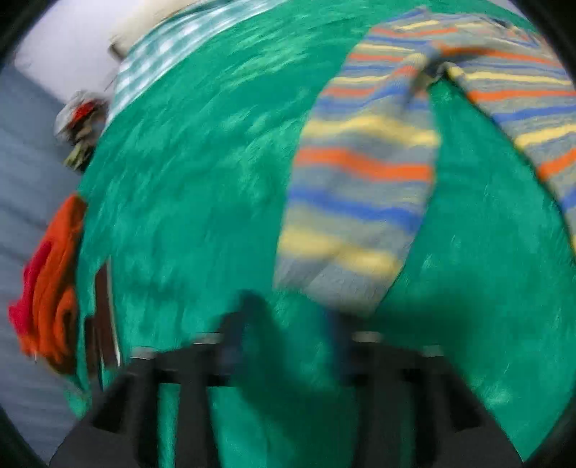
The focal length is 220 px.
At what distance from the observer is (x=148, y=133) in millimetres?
287

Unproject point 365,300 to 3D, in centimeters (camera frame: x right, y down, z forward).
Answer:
(3.6, 2.8, 9.1)

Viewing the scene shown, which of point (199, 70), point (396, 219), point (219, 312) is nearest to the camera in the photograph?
point (396, 219)

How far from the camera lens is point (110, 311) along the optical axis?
0.181 metres

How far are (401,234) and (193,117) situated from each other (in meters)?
0.251

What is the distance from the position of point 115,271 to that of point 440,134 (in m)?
0.314

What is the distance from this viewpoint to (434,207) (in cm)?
8.8

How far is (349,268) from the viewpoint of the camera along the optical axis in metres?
0.099

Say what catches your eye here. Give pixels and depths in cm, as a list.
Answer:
- striped knit sleeve (356,201): 10.7 cm
- dark brown strip (102,317): 18.7 cm
- shiny green bedspread (187,187): 17.1 cm

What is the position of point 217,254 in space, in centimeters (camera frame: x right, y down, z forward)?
(-4.2, 1.0, 13.3)

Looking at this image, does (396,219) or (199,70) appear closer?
(396,219)

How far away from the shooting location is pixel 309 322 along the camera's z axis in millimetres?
98

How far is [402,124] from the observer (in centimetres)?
10.9

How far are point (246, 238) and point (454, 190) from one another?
0.118 m

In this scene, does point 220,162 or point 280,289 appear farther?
point 220,162

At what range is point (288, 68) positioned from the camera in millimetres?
177

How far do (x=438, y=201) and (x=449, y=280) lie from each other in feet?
0.127

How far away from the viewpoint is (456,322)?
69 mm
